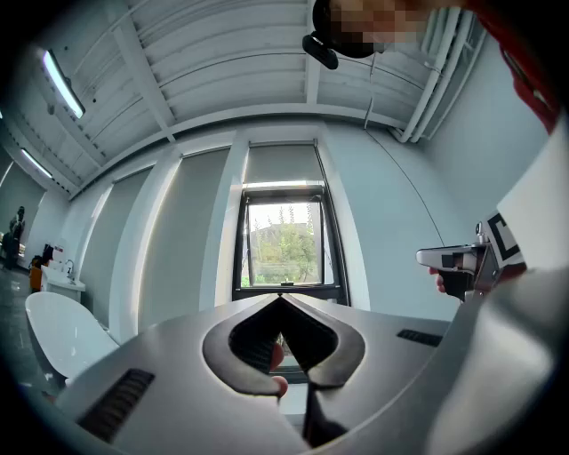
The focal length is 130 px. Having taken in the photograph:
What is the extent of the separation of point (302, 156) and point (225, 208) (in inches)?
37.96

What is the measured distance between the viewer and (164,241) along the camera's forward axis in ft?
3.030

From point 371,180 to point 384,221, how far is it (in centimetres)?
34.0

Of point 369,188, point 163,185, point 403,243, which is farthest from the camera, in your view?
point 163,185

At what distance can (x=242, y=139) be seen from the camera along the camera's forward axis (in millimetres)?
1113

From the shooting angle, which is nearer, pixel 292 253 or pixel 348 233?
pixel 348 233

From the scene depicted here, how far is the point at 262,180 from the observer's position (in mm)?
1137

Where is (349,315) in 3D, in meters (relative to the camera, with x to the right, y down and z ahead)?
(0.041, 0.053, 0.068)

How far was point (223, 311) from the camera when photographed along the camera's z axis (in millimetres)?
74

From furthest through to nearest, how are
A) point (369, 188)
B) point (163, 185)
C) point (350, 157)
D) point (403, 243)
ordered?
point (163, 185) → point (350, 157) → point (369, 188) → point (403, 243)

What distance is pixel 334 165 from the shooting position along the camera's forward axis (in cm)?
93.8

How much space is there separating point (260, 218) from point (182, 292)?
2.837ft

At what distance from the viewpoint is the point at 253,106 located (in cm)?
107.1

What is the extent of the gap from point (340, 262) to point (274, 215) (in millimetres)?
685

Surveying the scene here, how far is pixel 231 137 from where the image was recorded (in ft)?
4.160

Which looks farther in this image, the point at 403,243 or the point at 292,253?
the point at 292,253

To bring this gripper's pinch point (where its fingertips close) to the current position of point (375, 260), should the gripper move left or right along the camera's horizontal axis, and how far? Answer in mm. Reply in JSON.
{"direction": "right", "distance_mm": 484}

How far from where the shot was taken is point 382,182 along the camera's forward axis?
0.847m

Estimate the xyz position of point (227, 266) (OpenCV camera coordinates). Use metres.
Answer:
(-0.325, 0.226, 0.746)

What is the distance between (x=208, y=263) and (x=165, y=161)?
1.403m

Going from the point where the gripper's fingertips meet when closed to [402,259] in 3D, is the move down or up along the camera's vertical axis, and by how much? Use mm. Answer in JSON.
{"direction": "down", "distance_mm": 130}

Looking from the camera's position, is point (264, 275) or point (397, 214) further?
point (264, 275)

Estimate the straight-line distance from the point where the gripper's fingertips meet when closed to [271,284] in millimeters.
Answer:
1176

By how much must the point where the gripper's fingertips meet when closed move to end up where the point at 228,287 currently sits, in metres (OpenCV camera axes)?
(-0.329, 0.301, 0.620)

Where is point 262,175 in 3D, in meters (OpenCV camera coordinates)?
(-0.177, -0.478, 1.169)

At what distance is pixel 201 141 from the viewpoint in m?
1.260

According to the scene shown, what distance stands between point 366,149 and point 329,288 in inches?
48.86
